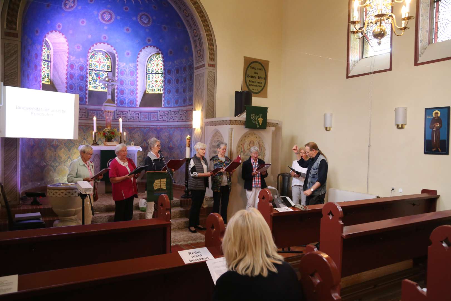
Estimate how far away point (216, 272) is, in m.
1.97
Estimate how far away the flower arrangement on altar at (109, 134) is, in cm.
700.8
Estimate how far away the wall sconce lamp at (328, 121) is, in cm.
682.8
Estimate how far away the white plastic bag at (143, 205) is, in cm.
594.5
